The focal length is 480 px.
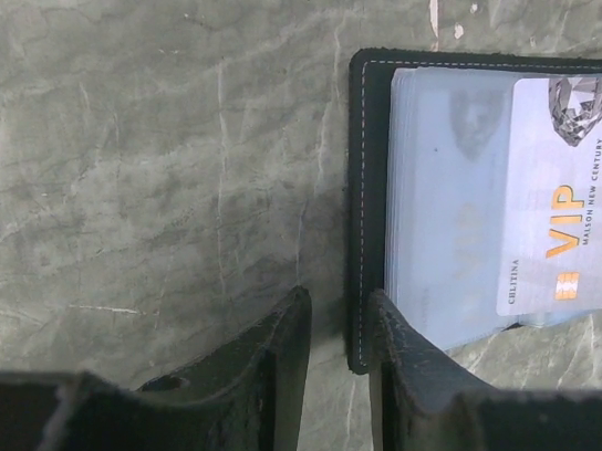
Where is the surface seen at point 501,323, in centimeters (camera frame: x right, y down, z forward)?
(7.6, 3.7, 17.1)

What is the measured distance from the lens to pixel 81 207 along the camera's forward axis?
0.126 metres

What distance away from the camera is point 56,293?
0.425 ft

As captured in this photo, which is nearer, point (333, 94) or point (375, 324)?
point (375, 324)

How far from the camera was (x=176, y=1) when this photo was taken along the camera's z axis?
0.394 feet

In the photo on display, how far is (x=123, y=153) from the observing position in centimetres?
12.6

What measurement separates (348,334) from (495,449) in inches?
5.26

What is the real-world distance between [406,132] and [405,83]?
0.013 m

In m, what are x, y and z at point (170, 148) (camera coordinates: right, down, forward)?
(-0.033, -0.020, 0.129)

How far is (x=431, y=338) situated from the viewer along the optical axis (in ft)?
0.522

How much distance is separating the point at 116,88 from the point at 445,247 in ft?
0.340

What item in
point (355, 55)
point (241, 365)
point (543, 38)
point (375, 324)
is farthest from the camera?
point (543, 38)

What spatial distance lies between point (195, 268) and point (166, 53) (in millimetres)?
57

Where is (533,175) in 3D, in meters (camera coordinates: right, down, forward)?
(0.080, -0.017, 0.155)

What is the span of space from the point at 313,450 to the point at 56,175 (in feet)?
0.405

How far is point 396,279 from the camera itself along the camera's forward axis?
148 millimetres

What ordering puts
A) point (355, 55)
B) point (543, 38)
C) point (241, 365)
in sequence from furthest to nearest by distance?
point (543, 38)
point (355, 55)
point (241, 365)

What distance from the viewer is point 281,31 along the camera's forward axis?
5.10 inches

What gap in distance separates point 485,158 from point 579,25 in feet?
0.212

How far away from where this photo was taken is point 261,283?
0.147 m

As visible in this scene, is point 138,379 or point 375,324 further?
point 138,379

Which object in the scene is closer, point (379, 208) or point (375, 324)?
point (375, 324)

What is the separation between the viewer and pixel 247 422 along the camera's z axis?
6.8 cm
